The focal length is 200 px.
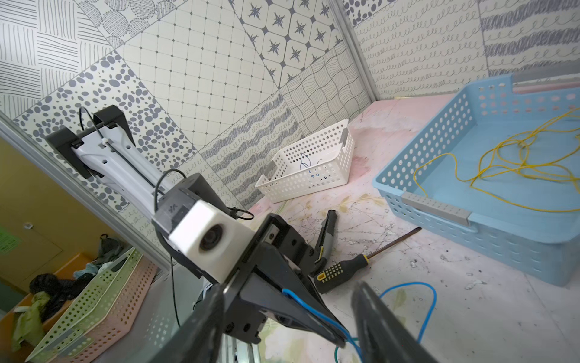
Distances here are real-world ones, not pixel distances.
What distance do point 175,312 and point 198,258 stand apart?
1.765ft

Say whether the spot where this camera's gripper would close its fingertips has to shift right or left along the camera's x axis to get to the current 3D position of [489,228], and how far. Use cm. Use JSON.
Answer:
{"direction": "right", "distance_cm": 20.8}

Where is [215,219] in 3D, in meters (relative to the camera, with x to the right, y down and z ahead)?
(-0.047, 0.026, 0.132)

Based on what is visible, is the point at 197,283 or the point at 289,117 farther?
the point at 289,117

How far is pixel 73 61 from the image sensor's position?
548 millimetres

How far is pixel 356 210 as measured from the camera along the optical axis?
0.434 metres

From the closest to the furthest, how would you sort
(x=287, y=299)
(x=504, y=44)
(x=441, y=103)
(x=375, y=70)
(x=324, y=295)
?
(x=287, y=299)
(x=324, y=295)
(x=504, y=44)
(x=441, y=103)
(x=375, y=70)

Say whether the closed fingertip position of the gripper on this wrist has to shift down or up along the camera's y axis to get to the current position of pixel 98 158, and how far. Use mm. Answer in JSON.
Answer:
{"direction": "up", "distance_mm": 75}

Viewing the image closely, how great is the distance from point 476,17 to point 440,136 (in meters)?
0.292

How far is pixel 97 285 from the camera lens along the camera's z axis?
29.63 inches

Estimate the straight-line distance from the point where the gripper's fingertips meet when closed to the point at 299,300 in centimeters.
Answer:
6.0

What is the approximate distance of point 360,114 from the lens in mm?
803

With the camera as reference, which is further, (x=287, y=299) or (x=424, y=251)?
(x=424, y=251)

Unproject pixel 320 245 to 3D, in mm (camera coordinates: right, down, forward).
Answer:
(65, 124, 399)

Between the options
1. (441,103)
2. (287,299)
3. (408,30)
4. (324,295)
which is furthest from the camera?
(408,30)

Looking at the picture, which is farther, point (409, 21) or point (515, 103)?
point (409, 21)

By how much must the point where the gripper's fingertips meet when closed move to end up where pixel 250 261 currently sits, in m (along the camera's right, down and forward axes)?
(-0.033, 0.019, 0.085)

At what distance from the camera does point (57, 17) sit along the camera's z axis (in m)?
0.518

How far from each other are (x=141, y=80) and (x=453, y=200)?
2.665ft

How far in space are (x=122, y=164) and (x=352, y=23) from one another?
0.815 m

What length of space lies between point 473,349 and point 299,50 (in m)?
0.800

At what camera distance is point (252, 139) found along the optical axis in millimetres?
748

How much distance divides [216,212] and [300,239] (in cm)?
11.3

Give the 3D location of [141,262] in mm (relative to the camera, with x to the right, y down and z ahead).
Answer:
(-523, 283, 726)

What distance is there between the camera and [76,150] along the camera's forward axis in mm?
275

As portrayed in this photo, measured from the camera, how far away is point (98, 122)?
0.301 m

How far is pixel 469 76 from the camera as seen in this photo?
0.528 metres
